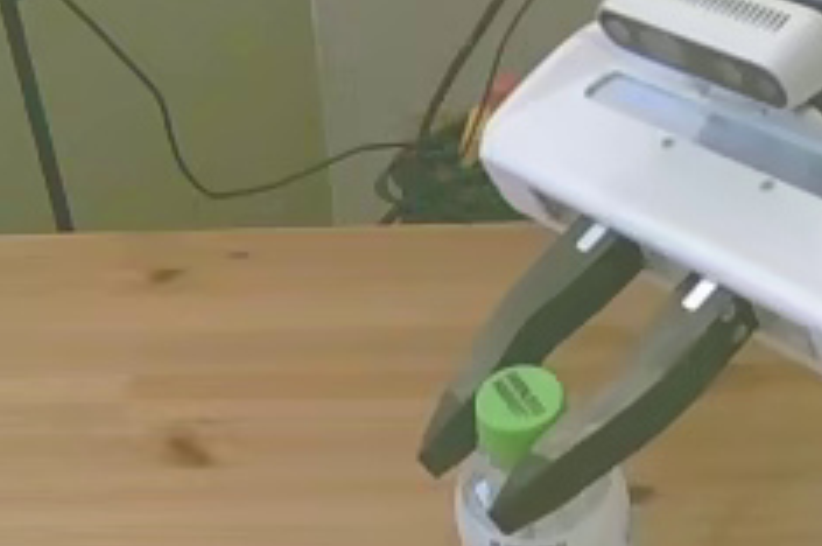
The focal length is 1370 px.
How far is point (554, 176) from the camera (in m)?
0.487
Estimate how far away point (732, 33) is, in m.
0.470
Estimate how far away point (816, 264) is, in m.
0.413
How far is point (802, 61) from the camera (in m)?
0.447
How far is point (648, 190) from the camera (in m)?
0.462
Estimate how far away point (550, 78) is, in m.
0.515
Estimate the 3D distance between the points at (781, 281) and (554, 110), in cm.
13.1
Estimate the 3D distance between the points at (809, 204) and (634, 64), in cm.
10.4
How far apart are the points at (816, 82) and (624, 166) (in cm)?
7.0
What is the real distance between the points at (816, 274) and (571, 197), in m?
0.101
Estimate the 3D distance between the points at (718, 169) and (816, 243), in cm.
5.1
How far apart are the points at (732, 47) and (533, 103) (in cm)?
7.9
